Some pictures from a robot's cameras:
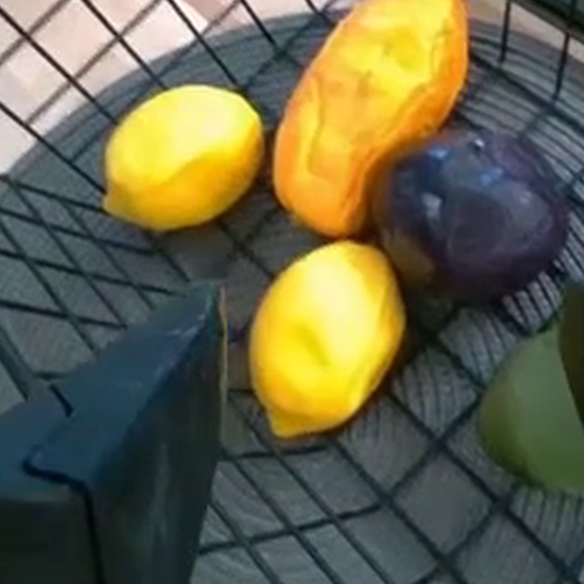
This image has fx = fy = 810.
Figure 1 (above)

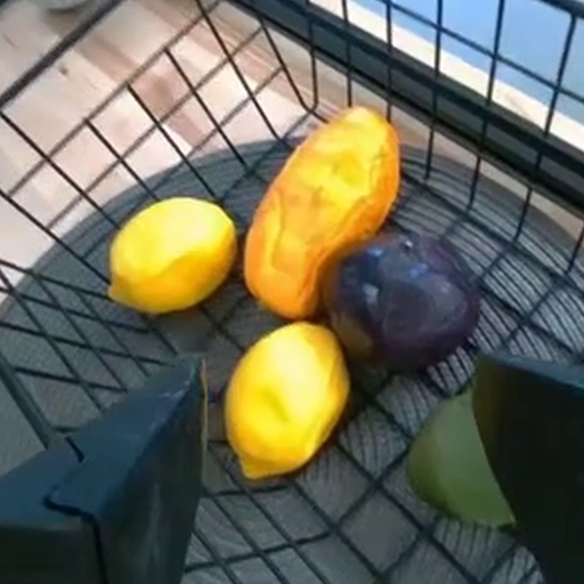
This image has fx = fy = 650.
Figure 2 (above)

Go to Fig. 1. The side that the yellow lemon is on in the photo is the left.
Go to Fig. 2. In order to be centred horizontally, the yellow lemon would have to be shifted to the right.
